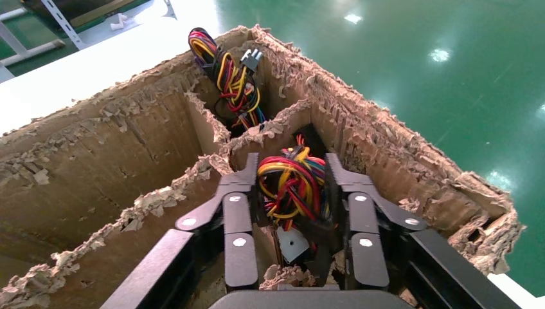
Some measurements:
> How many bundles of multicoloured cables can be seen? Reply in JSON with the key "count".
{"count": 2}
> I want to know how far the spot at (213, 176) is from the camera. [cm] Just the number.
21.2
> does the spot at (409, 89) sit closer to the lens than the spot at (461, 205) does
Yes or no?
no
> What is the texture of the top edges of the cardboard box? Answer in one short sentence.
The top edges are rough, torn and frayed.
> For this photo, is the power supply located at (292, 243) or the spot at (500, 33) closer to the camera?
power supply located at (292, 243)
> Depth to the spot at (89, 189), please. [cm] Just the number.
26.3
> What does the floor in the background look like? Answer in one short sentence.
The floor is green and shiny, with bright light reflections on it.
